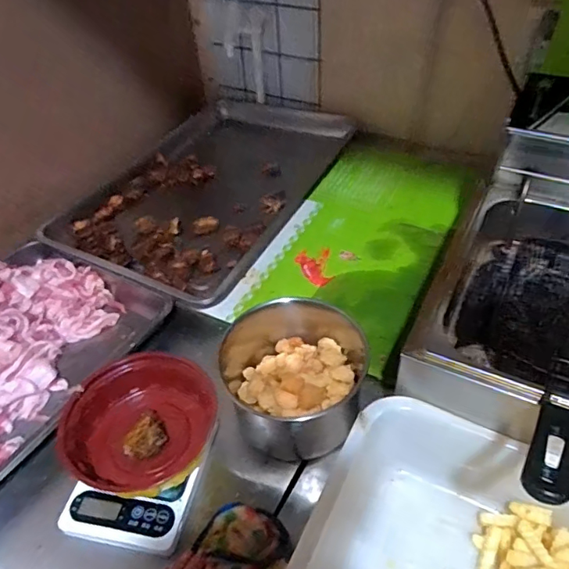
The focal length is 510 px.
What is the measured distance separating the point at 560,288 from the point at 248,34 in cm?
82.8

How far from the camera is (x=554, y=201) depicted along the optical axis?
67.5cm

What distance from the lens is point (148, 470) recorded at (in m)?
0.592

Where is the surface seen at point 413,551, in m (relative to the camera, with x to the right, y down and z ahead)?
(0.134, 0.277, 0.528)

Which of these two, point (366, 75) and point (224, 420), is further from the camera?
point (366, 75)

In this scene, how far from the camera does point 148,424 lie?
58.8 cm

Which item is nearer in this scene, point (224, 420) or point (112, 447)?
point (112, 447)

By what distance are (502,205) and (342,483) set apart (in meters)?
0.432

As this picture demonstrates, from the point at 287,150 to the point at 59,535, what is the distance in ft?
2.599

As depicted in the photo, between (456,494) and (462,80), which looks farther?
(462,80)

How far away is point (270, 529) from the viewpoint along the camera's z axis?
541 mm

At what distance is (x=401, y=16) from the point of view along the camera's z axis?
98.0cm

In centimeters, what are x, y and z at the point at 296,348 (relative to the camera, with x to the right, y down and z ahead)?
(1.6, 8.5, 67.0)

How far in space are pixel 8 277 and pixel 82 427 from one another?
1.112ft

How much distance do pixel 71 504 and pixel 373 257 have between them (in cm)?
51.1

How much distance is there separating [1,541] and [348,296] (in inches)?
20.13

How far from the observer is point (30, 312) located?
0.785 metres

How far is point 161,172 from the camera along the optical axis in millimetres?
1048

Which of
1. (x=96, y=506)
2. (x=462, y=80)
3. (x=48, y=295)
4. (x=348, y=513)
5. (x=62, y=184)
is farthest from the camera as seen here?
(x=62, y=184)

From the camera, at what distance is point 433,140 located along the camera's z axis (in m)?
1.015

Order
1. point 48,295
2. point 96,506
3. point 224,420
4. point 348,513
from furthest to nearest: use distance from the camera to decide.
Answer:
point 48,295
point 224,420
point 96,506
point 348,513

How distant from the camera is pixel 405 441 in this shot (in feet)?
1.881

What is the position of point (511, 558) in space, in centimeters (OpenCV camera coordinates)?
(22.3, 26.9, 49.9)
